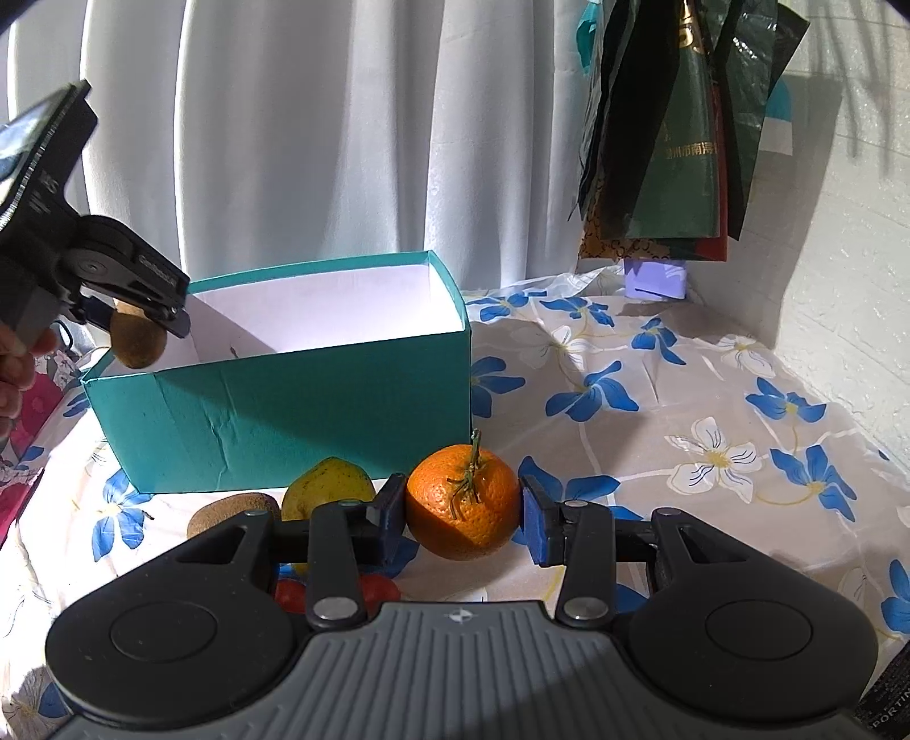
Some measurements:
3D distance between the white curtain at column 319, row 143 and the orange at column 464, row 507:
20 in
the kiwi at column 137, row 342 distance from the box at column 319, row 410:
5 in
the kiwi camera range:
8 in
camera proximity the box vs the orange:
the orange
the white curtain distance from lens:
18 in
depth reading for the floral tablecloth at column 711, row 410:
14 in
